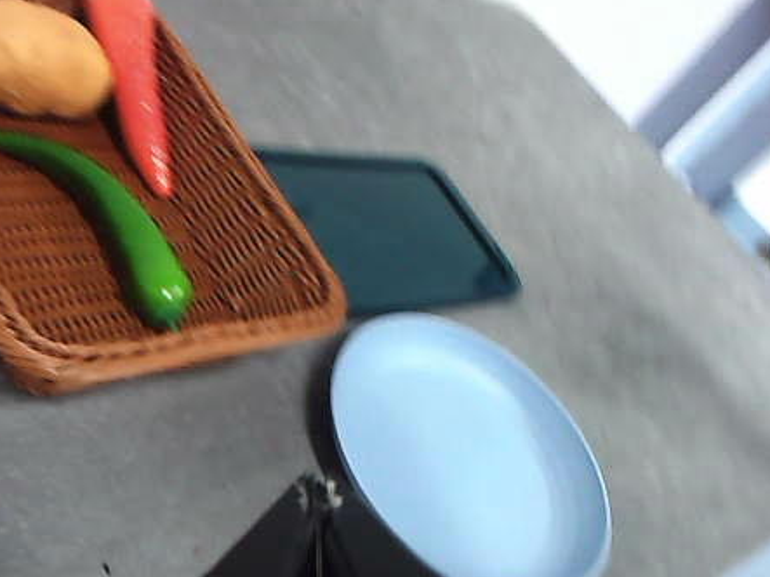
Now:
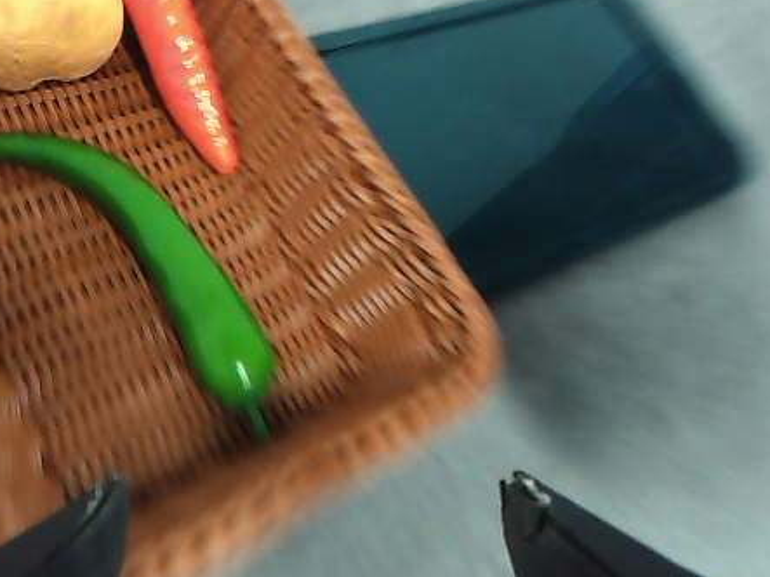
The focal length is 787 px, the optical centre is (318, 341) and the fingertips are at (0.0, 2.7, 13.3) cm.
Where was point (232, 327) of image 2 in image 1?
[164, 267]
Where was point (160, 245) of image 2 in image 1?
[118, 214]
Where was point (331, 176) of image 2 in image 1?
[238, 198]
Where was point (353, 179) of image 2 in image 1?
[254, 199]
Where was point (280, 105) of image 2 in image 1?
[206, 154]
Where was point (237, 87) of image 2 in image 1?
[176, 145]
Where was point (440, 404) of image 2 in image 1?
[306, 323]
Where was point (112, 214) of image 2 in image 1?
[82, 195]
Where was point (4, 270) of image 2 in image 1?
out of view
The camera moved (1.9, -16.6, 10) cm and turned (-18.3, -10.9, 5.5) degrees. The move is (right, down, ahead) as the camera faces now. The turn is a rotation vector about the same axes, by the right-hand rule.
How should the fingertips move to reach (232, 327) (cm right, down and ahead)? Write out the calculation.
Match in image 1: (164, 267)
Lens distortion: small
With the camera's turn undone = (164, 267) rotated by (18.3, 10.9, -5.5) degrees = (291, 9)
Disparity in y = 9 - 327 = -318 px
Pixels from centre = 9 - 341 = -332 px
Depth = (focal length × move down - pixels from centre × move ahead) / disparity = (787 × (-16.6) - (-332) × 10) / (-318) = (-13064.2 - (-3320)) / (-318) = -9744.2 / (-318) = 30.6 cm
Right of the camera = (x - centre x) × depth / focal length = (232 - 318) × 30.6 / 787 = -3.3 cm
Down from the camera = (y - centre y) × depth / focal length = (327 - 341) × 30.6 / 787 = -0.5 cm
Offset = (right, down, depth) - fingertips = (-3.3, -0.5, 30.6) - (0.0, 2.7, 13.3) = (-3.3, -3.2, 17.3) cm
Between the fingers? no
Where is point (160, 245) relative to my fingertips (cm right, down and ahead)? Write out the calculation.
Match in image 1: (118, 214)
Lens distortion: small
With the camera's turn undone = (118, 214) rotated by (18.3, 10.9, -5.5) degrees = (235, -44)
Disparity in y = -44 - 245 = -289 px
Pixels from centre = -44 - 341 = -385 px
Depth = (focal length × move down - pixels from centre × move ahead) / disparity = (787 × (-16.6) - (-385) × 10) / (-289) = (-13064.2 - (-3850)) / (-289) = -9214.2 / (-289) = 31.9 cm
Right of the camera = (x - centre x) × depth / focal length = (160 - 318) × 31.9 / 787 = -6.4 cm
Down from the camera = (y - centre y) × depth / focal length = (245 - 341) × 31.9 / 787 = -3.9 cm
Offset = (right, down, depth) - fingertips = (-6.4, -3.9, 31.9) - (0.0, 2.7, 13.3) = (-6.4, -6.6, 18.6) cm
Between the fingers? no
